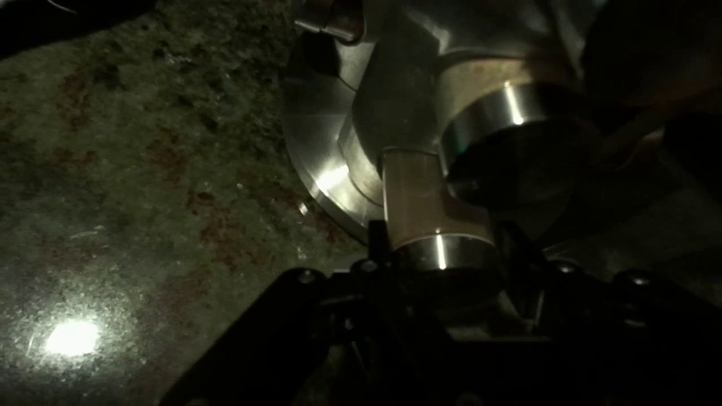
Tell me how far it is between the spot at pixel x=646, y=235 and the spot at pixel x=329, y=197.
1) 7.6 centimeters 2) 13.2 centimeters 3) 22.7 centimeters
3)
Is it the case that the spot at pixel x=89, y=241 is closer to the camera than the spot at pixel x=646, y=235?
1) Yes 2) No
1)
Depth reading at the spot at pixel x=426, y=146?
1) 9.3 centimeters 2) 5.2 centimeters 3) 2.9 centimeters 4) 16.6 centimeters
4)
